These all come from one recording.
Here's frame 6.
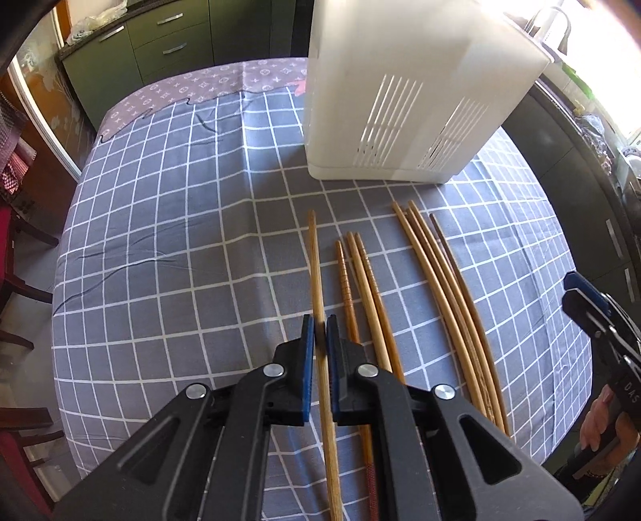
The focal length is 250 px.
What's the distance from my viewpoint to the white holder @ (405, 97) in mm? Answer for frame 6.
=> 106 mm
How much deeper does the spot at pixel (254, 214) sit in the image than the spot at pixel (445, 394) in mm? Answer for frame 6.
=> 102 mm
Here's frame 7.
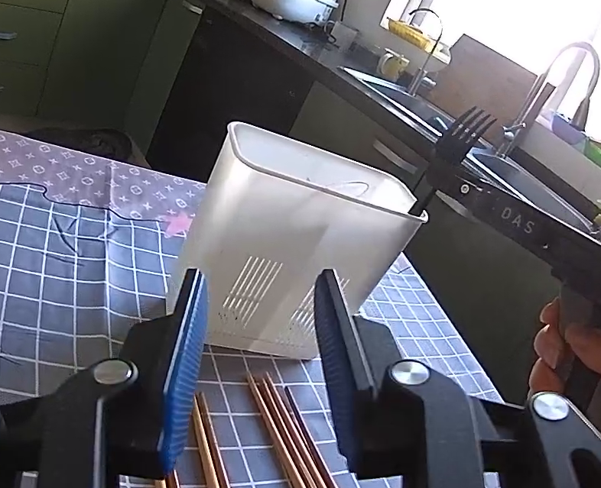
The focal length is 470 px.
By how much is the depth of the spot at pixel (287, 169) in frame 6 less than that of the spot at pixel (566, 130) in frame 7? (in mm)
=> 1070 mm
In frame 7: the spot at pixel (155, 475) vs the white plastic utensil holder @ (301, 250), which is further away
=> the white plastic utensil holder @ (301, 250)
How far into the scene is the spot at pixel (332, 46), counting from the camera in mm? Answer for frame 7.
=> 1598 mm
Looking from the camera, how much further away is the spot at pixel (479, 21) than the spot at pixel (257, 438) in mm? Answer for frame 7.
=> 1165 mm
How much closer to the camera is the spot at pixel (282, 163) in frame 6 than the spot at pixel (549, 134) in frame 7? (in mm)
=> 1108 mm
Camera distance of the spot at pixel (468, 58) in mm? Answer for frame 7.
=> 1420 mm
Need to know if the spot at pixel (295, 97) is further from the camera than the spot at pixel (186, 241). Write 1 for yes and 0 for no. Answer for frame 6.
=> 1
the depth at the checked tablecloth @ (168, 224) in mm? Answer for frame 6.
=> 154 mm
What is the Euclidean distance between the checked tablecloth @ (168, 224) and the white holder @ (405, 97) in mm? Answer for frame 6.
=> 174 mm
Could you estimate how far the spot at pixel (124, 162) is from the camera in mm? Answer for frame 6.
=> 169 mm
